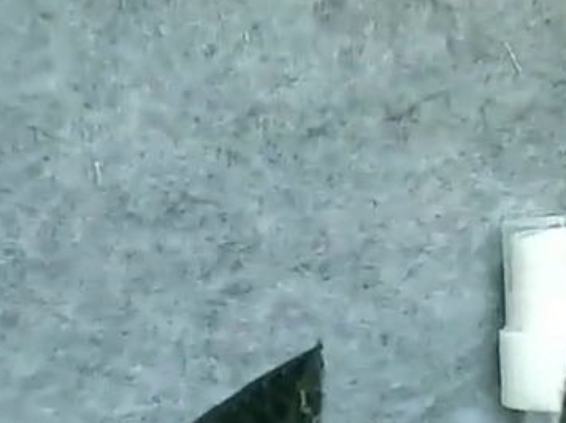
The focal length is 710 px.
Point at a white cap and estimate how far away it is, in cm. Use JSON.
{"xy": [546, 300], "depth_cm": 15.3}
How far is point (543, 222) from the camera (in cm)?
16.6
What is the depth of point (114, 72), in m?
0.16
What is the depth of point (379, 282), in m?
0.17
